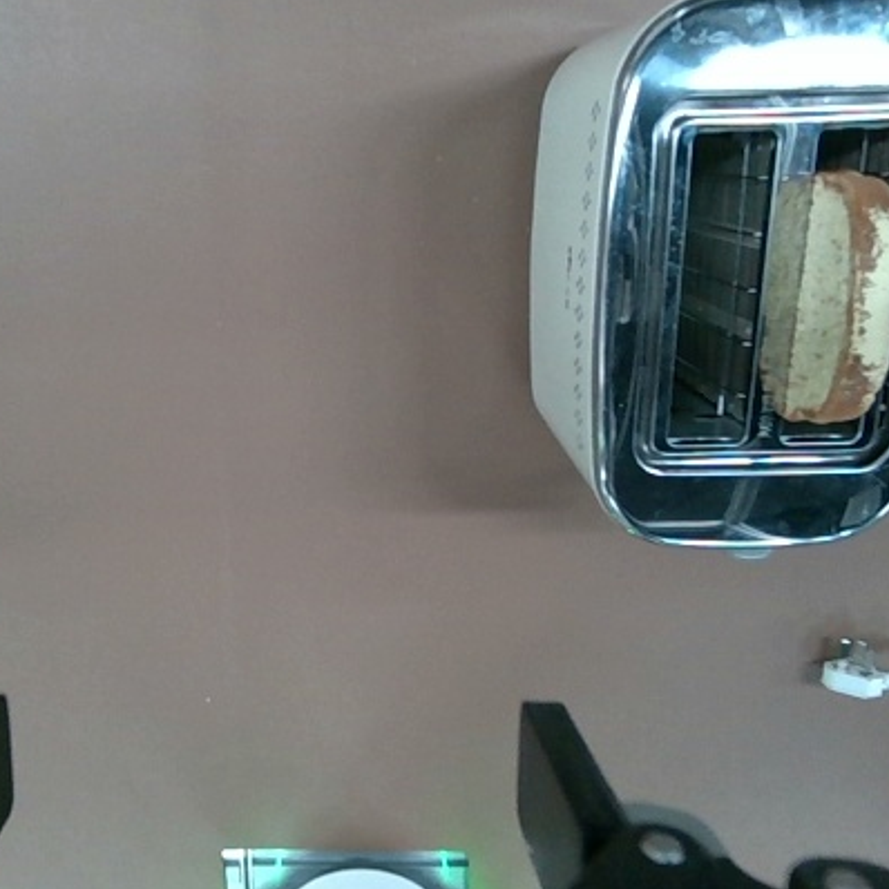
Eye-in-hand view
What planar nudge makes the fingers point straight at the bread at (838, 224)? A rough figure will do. It needs 21 cm to the right and 11 cm up.
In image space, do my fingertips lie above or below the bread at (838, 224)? In the image, the fingertips are below the bread at (838, 224).
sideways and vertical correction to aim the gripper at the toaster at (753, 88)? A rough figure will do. It needs 19 cm to the right and 17 cm up.
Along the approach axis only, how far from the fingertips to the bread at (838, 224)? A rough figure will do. Around 19 cm to go.
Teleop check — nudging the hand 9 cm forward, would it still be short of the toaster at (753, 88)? Yes
